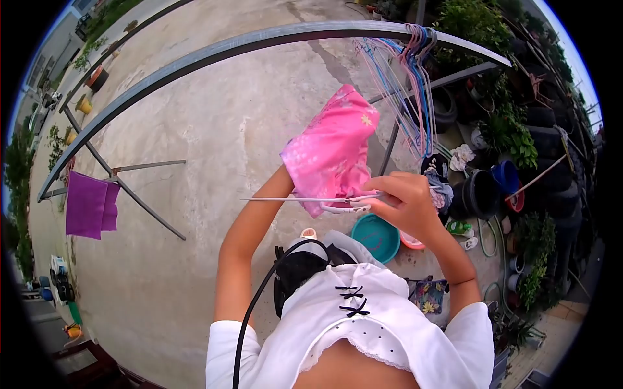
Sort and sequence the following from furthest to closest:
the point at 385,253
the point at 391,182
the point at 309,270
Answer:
the point at 385,253
the point at 309,270
the point at 391,182

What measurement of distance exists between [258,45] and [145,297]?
2217 mm

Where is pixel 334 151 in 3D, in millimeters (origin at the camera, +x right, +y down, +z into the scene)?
(41, -62, 299)

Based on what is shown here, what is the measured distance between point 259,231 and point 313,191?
11.0cm

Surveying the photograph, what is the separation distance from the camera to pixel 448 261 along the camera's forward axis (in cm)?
24.9

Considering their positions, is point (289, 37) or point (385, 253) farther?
point (385, 253)

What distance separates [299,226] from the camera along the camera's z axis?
55.10 inches

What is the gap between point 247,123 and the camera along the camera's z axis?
5.116 ft

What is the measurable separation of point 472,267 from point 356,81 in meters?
1.890

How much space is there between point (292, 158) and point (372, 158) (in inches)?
53.79

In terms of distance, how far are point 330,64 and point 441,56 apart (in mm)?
1156

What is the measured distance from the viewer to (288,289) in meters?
0.446

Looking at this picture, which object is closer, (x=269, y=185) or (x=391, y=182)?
(x=391, y=182)

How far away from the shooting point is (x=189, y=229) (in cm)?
143.6

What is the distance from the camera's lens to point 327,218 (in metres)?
1.424

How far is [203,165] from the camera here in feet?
4.955

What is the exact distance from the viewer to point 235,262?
282mm

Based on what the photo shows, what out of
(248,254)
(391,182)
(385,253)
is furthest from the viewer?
(385,253)

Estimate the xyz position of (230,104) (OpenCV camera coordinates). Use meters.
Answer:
(-0.724, -0.825, 1.647)

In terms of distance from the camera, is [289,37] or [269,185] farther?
[269,185]

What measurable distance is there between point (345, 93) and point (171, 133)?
6.709 ft

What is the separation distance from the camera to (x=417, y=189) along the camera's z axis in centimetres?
20.0

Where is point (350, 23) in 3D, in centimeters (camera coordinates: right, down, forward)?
(6.6, -26.4, 22.2)
